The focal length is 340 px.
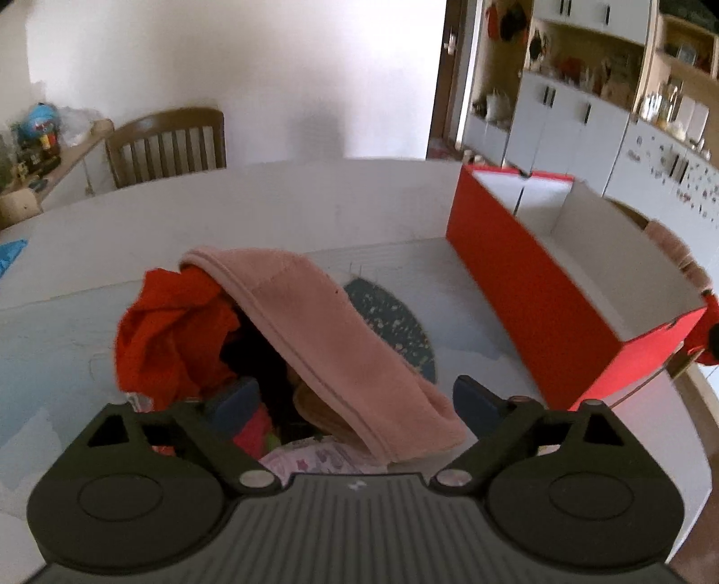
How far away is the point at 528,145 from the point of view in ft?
6.937

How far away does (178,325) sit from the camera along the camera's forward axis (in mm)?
157

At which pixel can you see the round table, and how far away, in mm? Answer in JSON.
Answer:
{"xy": [315, 211], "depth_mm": 470}

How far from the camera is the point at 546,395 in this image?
264 millimetres

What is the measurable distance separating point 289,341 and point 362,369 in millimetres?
55

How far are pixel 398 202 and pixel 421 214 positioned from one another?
45 mm

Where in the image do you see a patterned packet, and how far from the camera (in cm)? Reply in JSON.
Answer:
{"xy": [315, 458], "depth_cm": 19.4}

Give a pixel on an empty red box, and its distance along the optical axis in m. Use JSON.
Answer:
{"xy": [530, 288], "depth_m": 0.276}

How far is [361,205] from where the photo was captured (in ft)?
1.615

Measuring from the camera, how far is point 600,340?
0.641 ft

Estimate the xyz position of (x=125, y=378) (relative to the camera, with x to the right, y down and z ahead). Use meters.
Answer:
(-0.118, 0.041, 0.140)

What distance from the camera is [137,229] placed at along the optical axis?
0.429m

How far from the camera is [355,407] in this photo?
187 millimetres

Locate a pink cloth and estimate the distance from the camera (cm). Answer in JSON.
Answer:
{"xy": [333, 342], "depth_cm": 20.7}

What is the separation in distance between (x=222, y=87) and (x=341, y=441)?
122.0 cm

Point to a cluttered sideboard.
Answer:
(36, 148)

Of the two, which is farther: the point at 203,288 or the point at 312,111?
the point at 312,111

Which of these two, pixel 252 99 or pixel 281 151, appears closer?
pixel 252 99

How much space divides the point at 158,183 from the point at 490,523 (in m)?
0.691

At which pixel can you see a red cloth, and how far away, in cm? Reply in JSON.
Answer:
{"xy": [171, 333], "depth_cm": 15.1}

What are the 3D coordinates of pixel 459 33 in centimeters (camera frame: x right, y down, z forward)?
(93.5, -238.6, 221.9)

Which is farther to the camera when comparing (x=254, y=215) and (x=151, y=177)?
(x=151, y=177)

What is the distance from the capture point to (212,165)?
1086 mm
